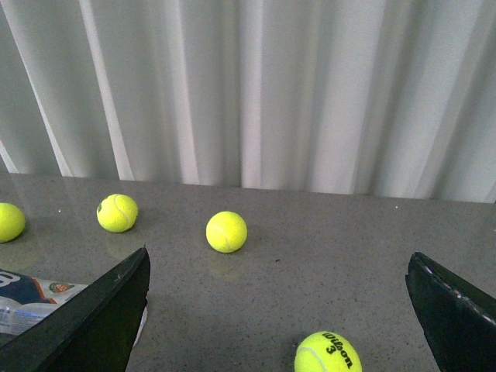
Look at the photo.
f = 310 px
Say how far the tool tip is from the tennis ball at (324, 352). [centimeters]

Approximately 26.3 cm.

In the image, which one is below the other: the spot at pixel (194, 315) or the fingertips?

The spot at pixel (194, 315).

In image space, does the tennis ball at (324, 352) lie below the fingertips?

Yes.

